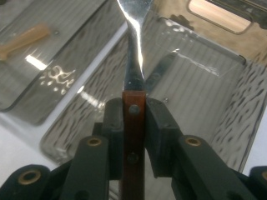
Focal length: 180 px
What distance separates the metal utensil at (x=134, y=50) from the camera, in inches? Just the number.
3.5
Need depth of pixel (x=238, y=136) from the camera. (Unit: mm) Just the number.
187
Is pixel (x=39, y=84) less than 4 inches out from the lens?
No
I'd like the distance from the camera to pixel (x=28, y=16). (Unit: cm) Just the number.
27.6
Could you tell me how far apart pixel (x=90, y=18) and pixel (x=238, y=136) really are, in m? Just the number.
0.198
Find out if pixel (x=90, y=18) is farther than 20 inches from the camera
No
